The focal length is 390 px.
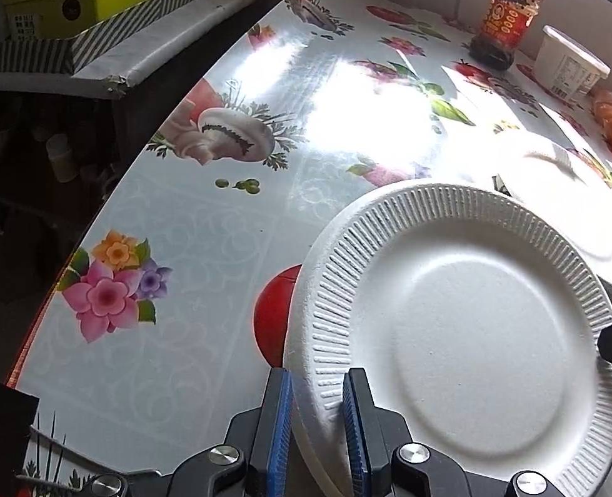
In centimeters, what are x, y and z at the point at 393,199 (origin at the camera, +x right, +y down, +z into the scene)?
(4.0, -2.3, 17.3)

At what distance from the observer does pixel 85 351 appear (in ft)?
0.471

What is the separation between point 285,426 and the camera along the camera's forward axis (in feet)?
0.309

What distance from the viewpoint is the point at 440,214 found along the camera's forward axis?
181 millimetres

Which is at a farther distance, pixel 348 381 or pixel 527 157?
pixel 527 157

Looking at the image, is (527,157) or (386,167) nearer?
(386,167)

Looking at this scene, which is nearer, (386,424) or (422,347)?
(386,424)

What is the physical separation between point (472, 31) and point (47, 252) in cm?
95.7

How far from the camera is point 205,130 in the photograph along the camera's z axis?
0.235m

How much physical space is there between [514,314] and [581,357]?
4.6cm

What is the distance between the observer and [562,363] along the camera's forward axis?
15.4 cm

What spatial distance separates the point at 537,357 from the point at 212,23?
46.0cm

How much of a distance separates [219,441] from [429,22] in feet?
2.052

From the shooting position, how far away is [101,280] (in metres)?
0.164

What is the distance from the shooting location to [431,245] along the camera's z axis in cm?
17.9

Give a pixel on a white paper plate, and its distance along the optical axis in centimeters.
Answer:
[454,339], 15.5 centimeters

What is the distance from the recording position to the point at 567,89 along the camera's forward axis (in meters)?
0.431

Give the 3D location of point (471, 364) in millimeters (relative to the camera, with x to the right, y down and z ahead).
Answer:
(71, 49, 149)
